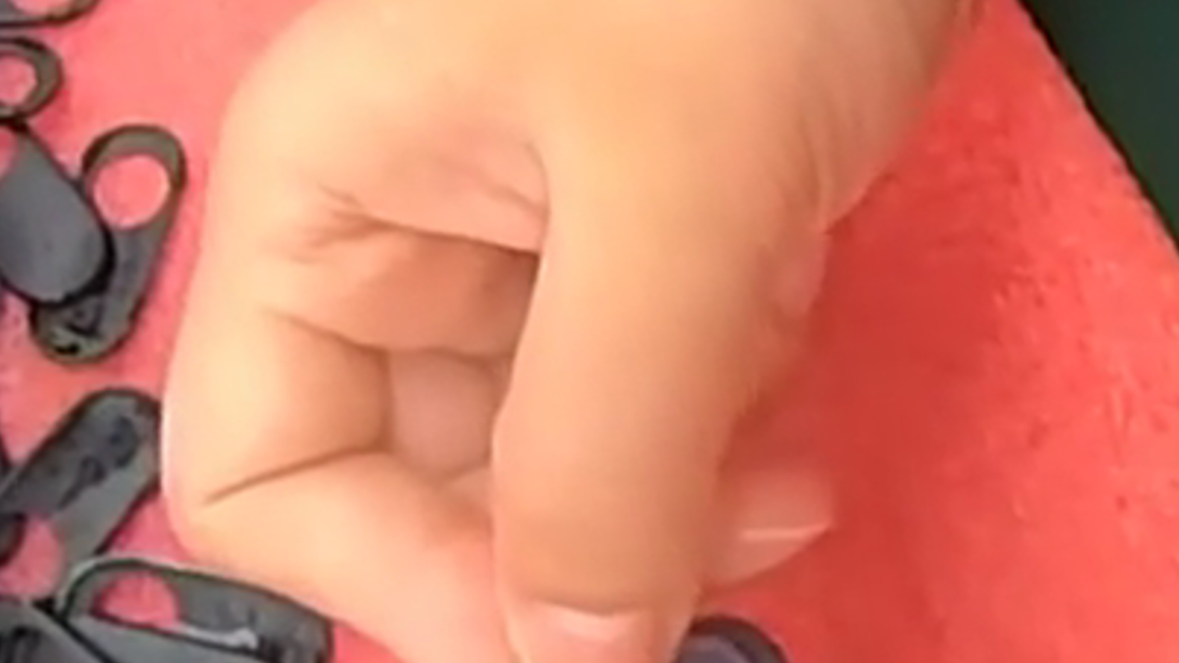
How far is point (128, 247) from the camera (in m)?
0.27
